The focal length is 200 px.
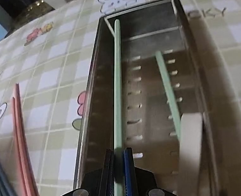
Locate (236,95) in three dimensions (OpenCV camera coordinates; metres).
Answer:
(0.101, -0.003, 0.151)

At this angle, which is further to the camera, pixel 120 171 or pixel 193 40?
pixel 193 40

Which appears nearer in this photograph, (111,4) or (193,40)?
(193,40)

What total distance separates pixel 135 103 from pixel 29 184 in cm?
14.0

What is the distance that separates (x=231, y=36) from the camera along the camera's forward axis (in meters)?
0.187

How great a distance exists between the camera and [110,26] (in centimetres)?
22.8

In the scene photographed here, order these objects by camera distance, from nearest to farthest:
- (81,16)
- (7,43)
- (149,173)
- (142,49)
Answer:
(149,173) < (142,49) < (81,16) < (7,43)

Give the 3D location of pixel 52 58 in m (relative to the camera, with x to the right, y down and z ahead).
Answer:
(-0.107, -0.064, 0.295)

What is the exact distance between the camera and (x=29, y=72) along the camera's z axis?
304 millimetres

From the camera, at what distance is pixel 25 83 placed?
29.1 centimetres

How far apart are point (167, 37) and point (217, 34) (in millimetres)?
60

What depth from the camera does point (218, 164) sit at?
0.309ft

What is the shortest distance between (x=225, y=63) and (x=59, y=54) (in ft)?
0.767

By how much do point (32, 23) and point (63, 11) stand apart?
106mm

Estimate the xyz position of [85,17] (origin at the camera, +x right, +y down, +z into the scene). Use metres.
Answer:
(-0.062, -0.146, 0.330)

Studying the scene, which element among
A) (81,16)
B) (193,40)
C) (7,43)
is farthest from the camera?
(7,43)

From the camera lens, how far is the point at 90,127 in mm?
146

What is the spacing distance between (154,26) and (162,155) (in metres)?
0.154

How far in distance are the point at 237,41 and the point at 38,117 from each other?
0.821ft

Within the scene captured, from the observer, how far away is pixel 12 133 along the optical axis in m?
0.237

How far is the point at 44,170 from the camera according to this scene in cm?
18.4

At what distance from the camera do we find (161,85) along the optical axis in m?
0.187

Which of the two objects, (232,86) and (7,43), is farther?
(7,43)
